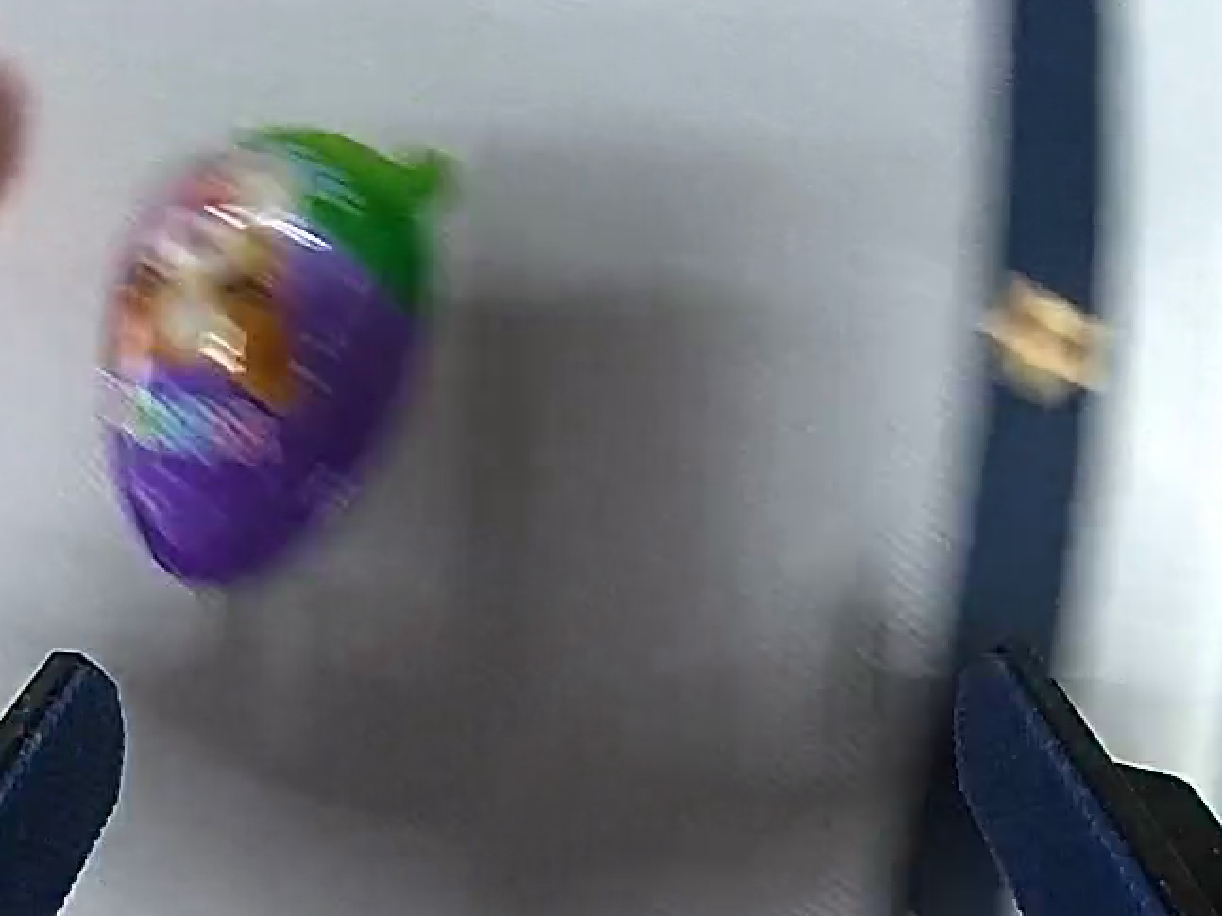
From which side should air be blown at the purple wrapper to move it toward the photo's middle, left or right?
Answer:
Left.
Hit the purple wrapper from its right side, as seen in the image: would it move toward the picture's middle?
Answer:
No.
